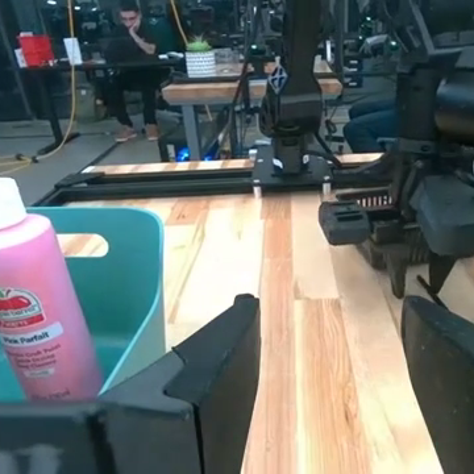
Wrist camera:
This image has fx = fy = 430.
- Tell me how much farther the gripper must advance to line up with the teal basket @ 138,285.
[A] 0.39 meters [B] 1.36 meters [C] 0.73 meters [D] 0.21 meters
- [D]
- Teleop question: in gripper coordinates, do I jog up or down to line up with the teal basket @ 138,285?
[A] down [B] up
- [A]
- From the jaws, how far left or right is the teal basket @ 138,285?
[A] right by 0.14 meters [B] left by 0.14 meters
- [B]
